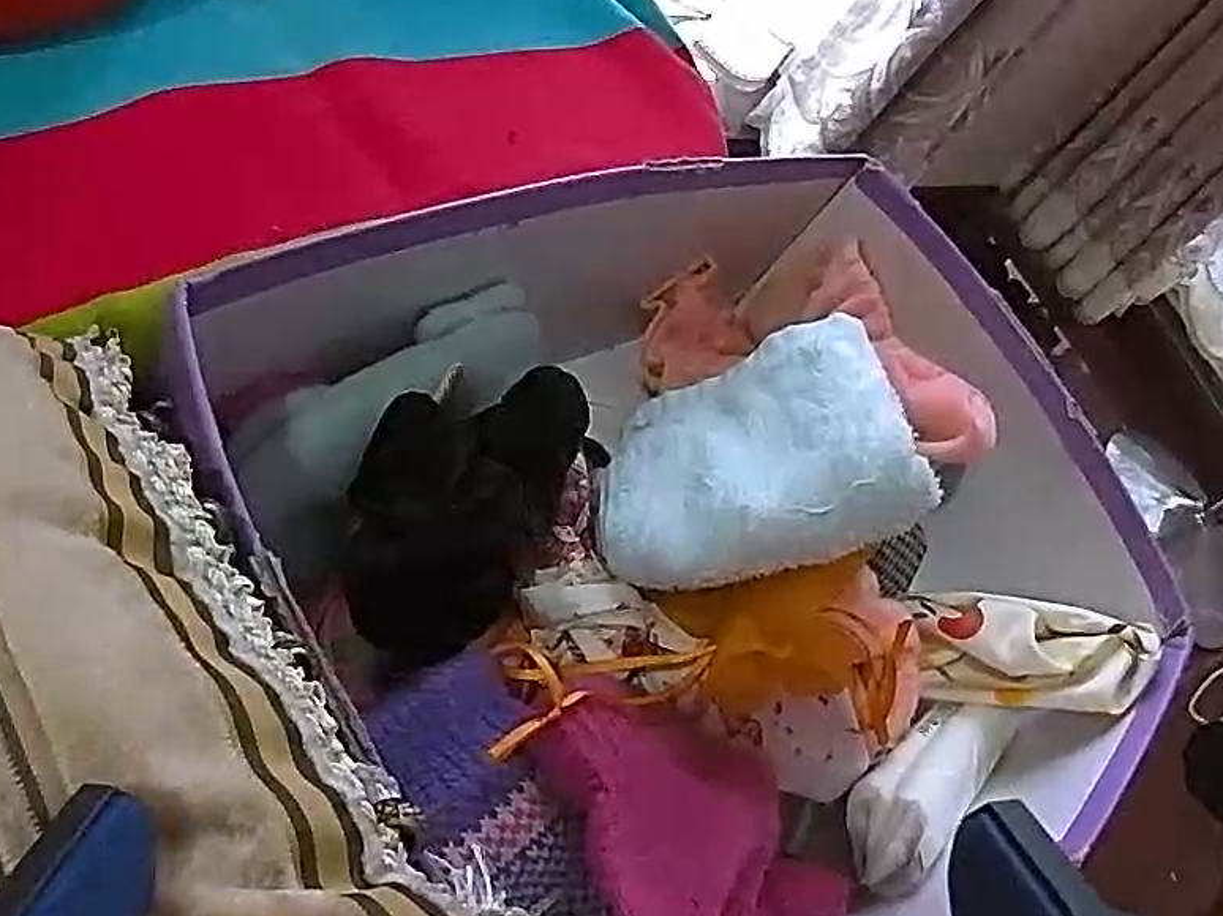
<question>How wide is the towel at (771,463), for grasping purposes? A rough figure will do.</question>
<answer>A gripper closing on the towel at (771,463) needs an opening of about 0.10 m.</answer>
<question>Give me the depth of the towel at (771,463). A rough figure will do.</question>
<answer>Seen from the camera, the towel at (771,463) lies at a depth of 0.28 m.</answer>
